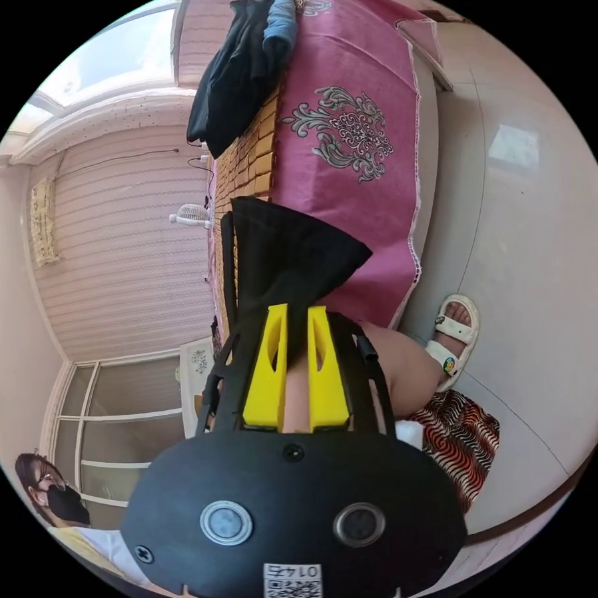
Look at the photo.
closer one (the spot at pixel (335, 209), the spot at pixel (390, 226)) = The spot at pixel (335, 209)
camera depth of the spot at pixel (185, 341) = 213.6 cm
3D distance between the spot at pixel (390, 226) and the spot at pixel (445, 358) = 38.3 cm
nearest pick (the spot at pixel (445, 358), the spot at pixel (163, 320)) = The spot at pixel (445, 358)
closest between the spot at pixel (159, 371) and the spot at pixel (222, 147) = The spot at pixel (222, 147)
